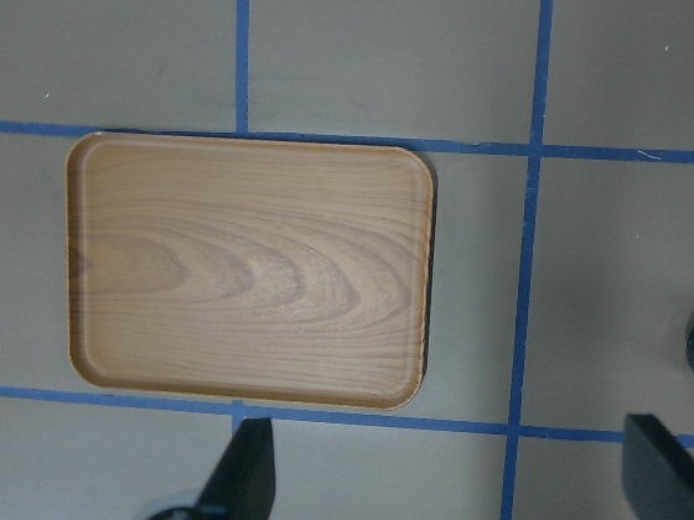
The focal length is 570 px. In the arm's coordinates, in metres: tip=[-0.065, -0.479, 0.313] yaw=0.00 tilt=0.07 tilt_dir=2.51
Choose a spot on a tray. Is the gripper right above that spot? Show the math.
Tray: at (252, 269)
Going straight down, the gripper lands at: (439, 264)
Offset right in the image: about -0.161 m
Offset up in the image: about -0.002 m
Image right, in the arm's axes = (cos(yaw), sin(yaw)) = (cos(0.00), sin(0.00)) = (1.000, 0.000)
Image up, in the arm's axes = (-sin(yaw), cos(yaw)) = (0.000, 1.000)
Move = offset right * image right + offset up * image up = -0.161 * (1.000, 0.000) + (-0.002) * (0.000, 1.000) = (-0.161, -0.002) m
Goal = tip + move = (-0.065, -0.479) + (-0.161, -0.002) = (-0.226, -0.481) m
Length of the move = sqrt((-0.161)^2 + (-0.002)^2) = 0.161 m
Lined up (within 0.02 m)? 0.161 >= 0.02, so no
